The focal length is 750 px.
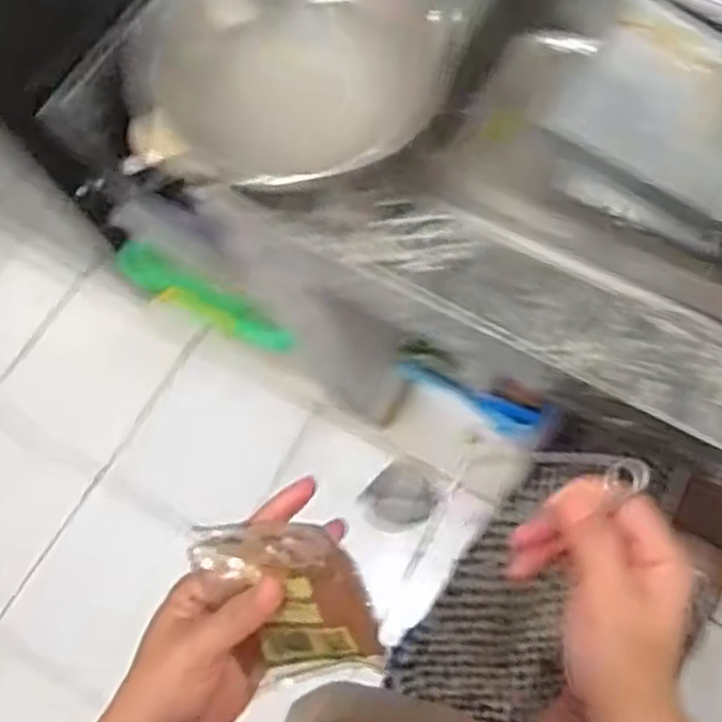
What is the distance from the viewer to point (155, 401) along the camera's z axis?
60.23 inches

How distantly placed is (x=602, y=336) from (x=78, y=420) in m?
1.195

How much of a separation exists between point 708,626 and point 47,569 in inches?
46.45

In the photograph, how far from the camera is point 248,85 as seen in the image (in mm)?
724

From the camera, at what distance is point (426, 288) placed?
68.2 centimetres

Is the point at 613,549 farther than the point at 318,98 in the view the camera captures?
No

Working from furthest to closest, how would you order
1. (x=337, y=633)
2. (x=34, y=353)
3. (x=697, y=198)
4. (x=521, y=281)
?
(x=34, y=353) > (x=697, y=198) > (x=521, y=281) > (x=337, y=633)

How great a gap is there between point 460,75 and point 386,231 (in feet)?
0.780

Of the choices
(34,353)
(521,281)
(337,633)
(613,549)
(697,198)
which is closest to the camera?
(613,549)

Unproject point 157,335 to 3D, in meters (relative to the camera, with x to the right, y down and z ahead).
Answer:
(-0.386, -0.056, 1.547)

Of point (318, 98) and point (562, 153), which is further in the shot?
point (562, 153)

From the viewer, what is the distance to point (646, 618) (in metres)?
0.328

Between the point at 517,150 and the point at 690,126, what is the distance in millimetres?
194

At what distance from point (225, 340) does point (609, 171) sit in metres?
0.923

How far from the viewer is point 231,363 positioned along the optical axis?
1.556 m

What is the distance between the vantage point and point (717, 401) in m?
0.602

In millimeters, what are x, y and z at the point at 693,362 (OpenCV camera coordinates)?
(288, 0, 613)

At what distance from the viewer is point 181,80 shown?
2.372ft

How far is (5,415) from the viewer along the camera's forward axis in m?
1.603

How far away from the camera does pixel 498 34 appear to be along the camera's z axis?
80.4cm

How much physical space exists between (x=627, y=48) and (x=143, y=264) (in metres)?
0.888

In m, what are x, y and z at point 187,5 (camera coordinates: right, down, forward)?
(-0.151, -0.321, 0.685)

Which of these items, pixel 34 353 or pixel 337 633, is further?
pixel 34 353
